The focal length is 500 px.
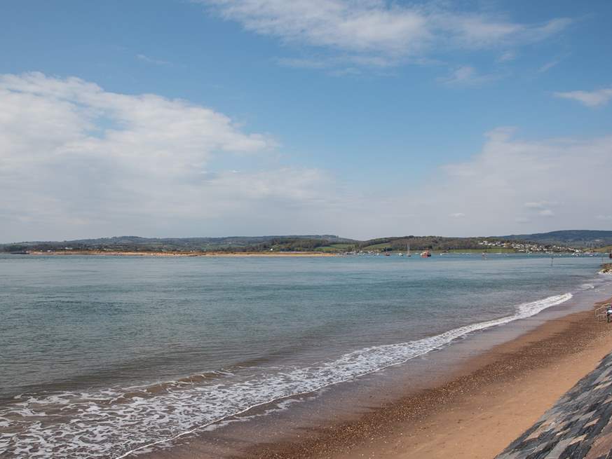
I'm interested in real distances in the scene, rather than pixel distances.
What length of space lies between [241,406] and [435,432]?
194 inches

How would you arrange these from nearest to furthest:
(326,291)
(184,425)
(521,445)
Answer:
(521,445) → (184,425) → (326,291)

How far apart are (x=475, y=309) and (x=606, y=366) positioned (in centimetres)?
2277

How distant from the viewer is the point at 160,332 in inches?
977

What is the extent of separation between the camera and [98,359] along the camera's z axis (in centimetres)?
1901

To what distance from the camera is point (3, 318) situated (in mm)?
29898

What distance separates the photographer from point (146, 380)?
15728mm

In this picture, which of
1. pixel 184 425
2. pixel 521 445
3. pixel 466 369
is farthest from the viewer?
pixel 466 369

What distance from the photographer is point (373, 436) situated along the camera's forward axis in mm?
10426

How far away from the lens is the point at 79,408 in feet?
42.4

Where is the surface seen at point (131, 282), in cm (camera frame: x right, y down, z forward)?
(-2249, 681, 6530)

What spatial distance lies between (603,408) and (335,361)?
12144 mm

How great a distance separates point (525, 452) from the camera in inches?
257

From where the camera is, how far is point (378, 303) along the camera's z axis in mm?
37368

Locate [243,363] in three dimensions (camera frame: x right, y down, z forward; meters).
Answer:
(-2.19, 4.74, 17.77)

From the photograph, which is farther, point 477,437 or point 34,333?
point 34,333

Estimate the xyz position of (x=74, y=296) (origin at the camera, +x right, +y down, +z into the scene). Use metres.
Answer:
(-20.25, 5.92, 44.48)

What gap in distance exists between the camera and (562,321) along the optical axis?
2620 centimetres

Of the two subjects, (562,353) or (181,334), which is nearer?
(562,353)

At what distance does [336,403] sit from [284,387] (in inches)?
86.1

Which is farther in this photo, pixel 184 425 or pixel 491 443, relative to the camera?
pixel 184 425

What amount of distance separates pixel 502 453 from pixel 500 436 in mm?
2414

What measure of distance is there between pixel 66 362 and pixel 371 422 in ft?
40.8
